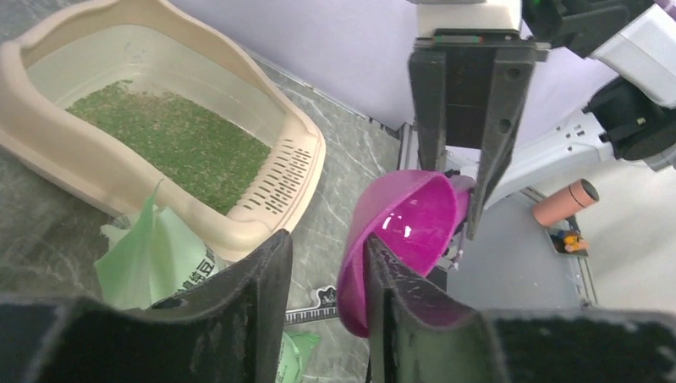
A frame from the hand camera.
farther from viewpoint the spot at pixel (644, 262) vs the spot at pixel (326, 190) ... The spot at pixel (644, 262).
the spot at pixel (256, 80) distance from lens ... 54.2 centimetres.
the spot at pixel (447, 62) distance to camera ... 22.8 centimetres.
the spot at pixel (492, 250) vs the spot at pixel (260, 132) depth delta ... 14.1 centimetres.
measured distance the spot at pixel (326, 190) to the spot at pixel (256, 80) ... 21.1 centimetres.
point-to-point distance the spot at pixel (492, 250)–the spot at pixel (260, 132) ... 52.2 centimetres.
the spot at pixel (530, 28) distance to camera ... 29.1 centimetres.
